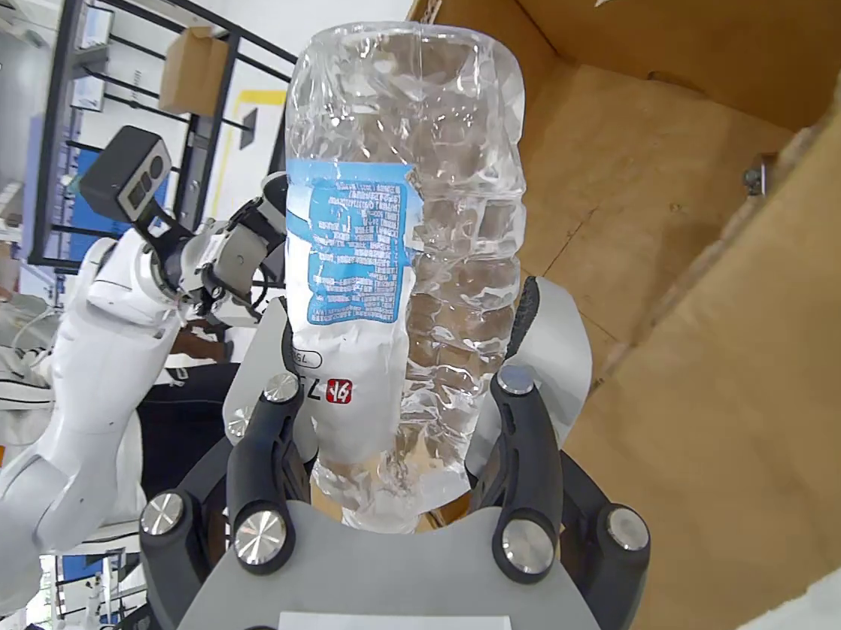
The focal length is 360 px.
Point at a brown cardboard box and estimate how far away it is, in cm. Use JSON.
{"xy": [195, 65], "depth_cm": 96.6}
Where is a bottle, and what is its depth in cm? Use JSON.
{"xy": [432, 100], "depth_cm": 10.1}
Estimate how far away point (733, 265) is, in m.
0.219
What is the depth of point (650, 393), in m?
0.251
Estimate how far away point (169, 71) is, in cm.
104.0
